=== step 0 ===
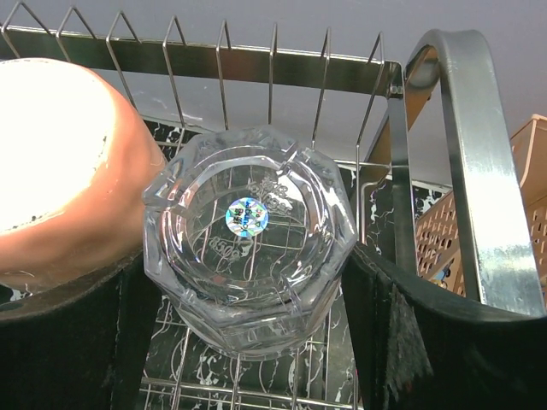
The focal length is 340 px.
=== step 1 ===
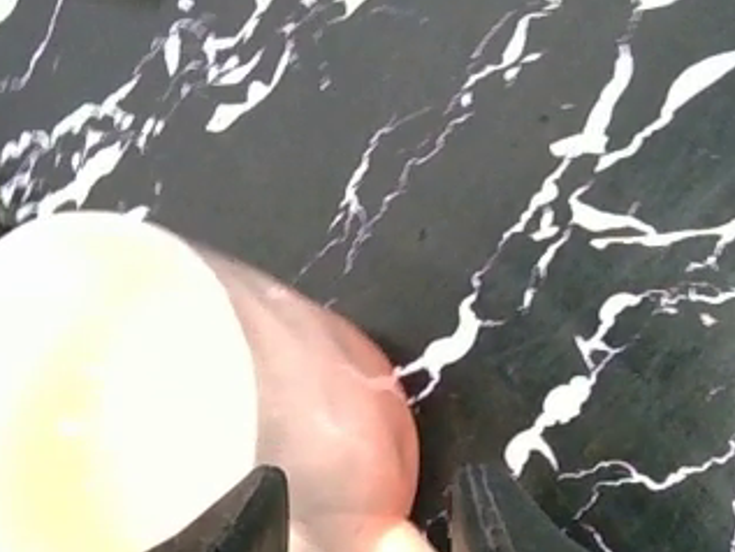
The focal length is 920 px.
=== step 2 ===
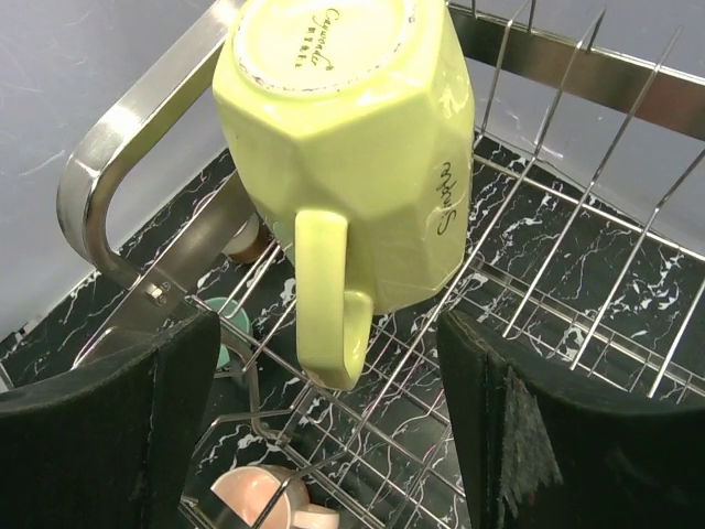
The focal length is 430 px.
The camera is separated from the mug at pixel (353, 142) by 10.3 cm.
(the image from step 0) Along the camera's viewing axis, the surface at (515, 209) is 11.5 cm out.
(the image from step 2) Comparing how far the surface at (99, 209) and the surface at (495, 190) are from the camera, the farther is the surface at (495, 190).
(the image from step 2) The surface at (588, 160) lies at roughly 54.3 cm from the camera.
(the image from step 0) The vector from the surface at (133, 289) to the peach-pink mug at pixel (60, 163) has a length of 5.0 cm.
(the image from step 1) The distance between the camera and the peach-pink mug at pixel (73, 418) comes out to 20.2 cm.
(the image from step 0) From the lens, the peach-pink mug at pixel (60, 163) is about 10.5 cm away.
